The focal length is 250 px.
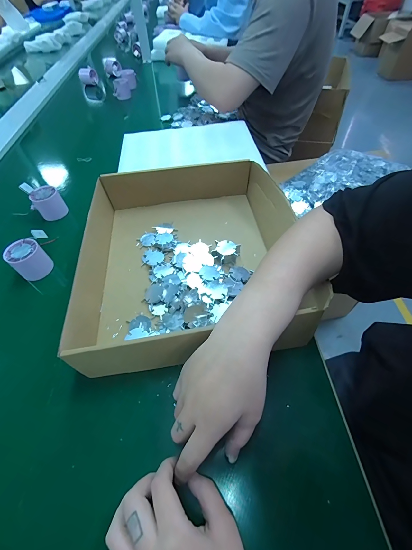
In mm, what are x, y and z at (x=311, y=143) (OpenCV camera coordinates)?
(530, -667, 1262)

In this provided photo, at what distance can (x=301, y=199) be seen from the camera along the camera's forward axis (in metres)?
0.692

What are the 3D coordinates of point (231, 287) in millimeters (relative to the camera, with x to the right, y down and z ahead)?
(37, 19, 378)

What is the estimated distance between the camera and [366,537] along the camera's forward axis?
0.322 metres

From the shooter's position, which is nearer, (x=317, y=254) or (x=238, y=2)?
(x=317, y=254)

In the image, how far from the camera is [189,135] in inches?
25.93

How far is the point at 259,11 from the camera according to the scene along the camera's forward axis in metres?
0.599

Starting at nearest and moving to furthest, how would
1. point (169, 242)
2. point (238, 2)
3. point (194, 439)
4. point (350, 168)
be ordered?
point (194, 439) → point (169, 242) → point (350, 168) → point (238, 2)

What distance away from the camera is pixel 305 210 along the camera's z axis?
0.685 meters

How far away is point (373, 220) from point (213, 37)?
147.4cm

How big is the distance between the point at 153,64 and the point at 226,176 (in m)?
1.141

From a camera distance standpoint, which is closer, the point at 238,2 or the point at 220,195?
the point at 220,195

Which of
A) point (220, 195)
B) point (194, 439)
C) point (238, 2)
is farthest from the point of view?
point (238, 2)

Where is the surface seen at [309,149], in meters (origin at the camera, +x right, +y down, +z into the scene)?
(0.533, -0.648, 1.291)

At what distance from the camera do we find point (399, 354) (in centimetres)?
39.5

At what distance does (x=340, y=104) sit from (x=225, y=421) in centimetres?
141.9

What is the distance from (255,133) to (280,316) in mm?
857

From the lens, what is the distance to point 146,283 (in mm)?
409

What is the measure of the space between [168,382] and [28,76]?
2.603m

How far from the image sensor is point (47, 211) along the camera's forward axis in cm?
53.2

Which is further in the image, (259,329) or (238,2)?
(238,2)

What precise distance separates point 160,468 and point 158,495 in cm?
2.5

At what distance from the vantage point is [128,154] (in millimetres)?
644
